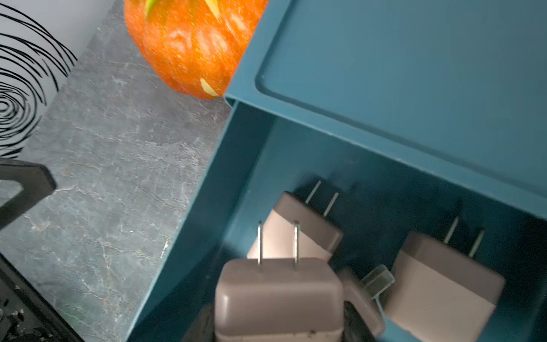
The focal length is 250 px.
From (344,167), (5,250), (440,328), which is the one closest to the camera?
(440,328)

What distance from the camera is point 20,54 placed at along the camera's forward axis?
17.34 inches

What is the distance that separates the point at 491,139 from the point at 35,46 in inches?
25.58

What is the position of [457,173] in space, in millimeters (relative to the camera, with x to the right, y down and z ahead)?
(66, 1, 88)

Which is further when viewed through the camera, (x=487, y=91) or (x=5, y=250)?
(x=5, y=250)

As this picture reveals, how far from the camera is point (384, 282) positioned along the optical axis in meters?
0.13

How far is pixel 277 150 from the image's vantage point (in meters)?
0.17

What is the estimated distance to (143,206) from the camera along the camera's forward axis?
1.208ft

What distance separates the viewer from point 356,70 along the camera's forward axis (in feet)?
0.35

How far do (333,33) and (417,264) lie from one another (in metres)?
0.11

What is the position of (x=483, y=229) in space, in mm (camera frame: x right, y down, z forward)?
(119, 31, 139)

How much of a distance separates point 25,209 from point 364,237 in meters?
0.20

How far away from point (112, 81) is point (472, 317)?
52.2cm

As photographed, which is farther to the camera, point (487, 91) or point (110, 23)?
point (110, 23)

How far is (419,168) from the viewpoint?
3.58 inches

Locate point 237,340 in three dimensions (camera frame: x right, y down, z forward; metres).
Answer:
(-0.011, 0.048, 0.075)

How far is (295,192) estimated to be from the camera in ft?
0.55

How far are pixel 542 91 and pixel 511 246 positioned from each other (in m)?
0.09

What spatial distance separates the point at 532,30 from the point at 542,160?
4.8 centimetres

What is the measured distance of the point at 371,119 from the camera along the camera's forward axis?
0.10 meters

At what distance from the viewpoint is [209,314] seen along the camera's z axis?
0.09 metres

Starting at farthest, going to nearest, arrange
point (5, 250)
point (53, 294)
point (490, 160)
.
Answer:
point (5, 250) > point (53, 294) > point (490, 160)

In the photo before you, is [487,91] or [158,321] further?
[158,321]
